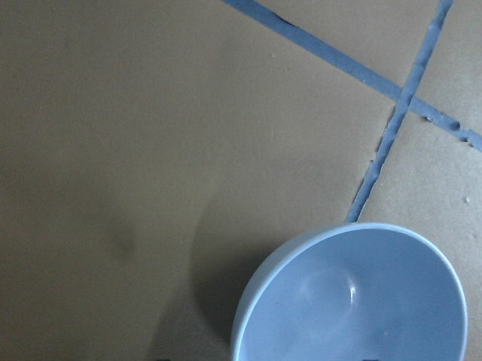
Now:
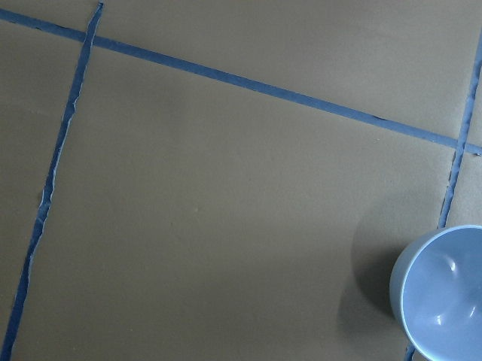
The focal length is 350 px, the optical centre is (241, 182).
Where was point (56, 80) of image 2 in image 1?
out of view
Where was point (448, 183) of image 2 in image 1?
[374, 156]
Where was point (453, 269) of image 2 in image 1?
[352, 294]
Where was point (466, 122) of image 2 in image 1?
[421, 64]
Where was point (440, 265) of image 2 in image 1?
[331, 285]
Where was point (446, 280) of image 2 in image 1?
[338, 311]
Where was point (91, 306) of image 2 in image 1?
out of view
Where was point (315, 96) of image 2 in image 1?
out of view
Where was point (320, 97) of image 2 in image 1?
out of view
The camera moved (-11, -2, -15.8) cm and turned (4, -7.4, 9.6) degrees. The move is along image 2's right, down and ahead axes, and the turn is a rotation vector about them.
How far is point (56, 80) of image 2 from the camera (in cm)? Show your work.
Match in image 1: out of view, so can't triangulate
Depth ≈ 33.5 cm
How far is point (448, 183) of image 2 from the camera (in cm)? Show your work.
Match in image 1: (374, 156)
Lens distortion: small
Without the rotation = (374, 156) rotated by (-4, 7.4, -9.6) degrees = (423, 153)
Parallax in y = 153 - 183 = -30 px
Pixels from centre = 153 - 182 = -29 px
Depth = (focal length · move down - pixels from centre · move ahead) / parallax = (350 · (-2) - (-29) · (-15.8)) / (-30) = (-700 - 458.2) / (-30) = -1158.2 / (-30) = 38.6 cm
